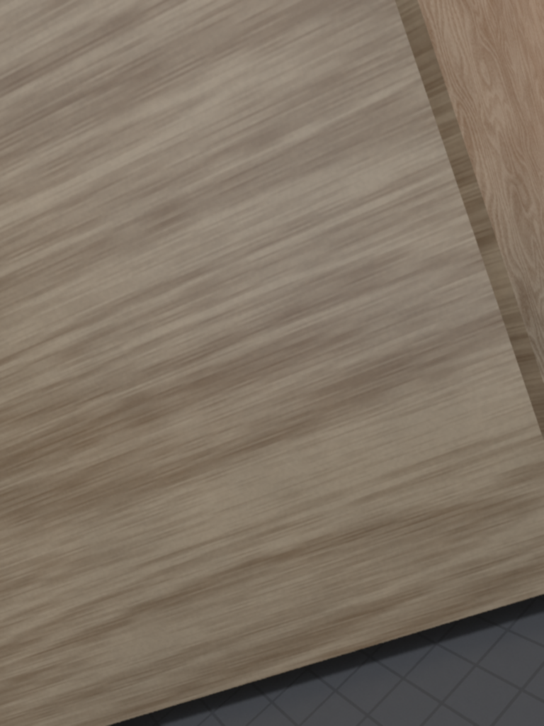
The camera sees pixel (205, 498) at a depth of 114 millimeters.
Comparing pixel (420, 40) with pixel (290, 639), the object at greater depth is pixel (290, 639).
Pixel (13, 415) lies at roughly 112 millimeters from the camera.
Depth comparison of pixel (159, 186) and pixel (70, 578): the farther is pixel (70, 578).
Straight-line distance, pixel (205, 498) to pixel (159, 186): 56 millimeters.
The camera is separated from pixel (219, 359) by 106 millimeters.
